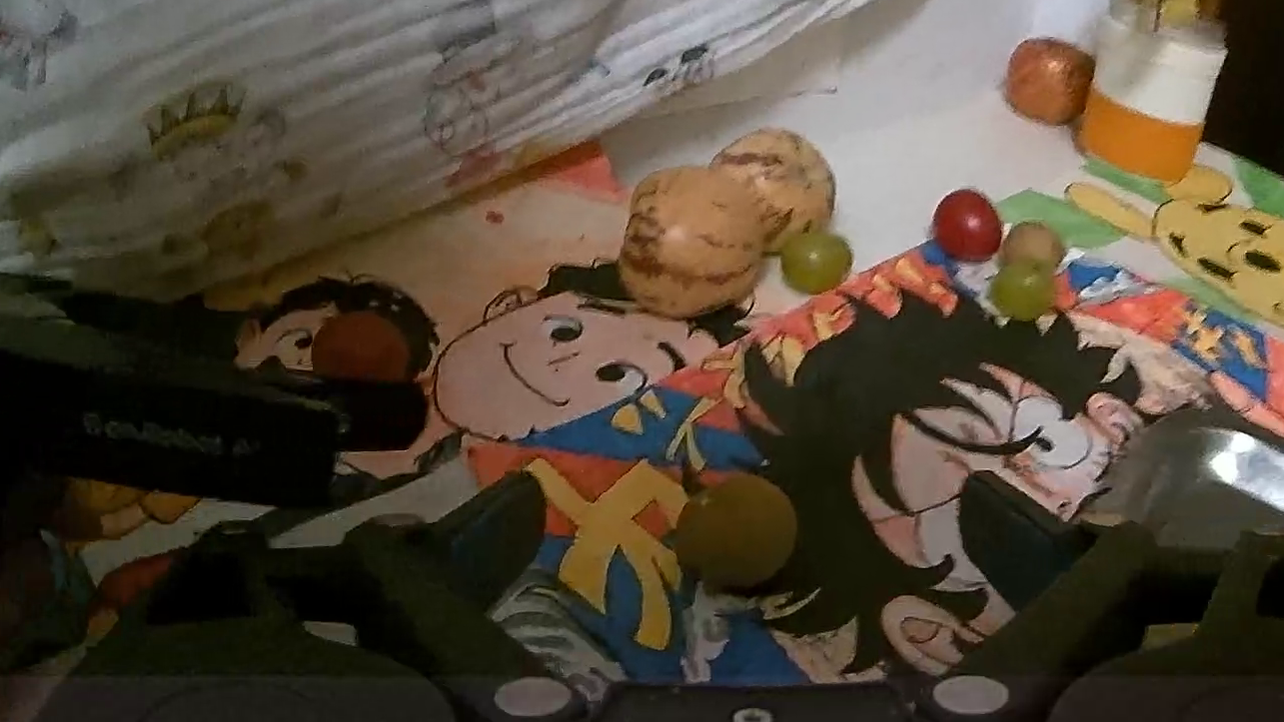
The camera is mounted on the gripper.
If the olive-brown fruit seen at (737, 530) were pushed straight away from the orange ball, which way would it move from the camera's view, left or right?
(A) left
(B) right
(A)

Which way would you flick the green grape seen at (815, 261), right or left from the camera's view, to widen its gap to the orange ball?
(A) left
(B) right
(A)

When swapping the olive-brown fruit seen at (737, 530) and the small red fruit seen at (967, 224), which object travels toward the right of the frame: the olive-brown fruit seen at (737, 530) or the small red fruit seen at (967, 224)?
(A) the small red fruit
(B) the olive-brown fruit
(B)

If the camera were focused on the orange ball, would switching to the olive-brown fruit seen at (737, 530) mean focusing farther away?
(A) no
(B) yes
(A)

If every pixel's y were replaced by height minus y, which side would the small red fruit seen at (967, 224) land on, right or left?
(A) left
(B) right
(B)

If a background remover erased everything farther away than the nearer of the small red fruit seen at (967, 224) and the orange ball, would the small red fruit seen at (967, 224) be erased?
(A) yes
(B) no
(B)

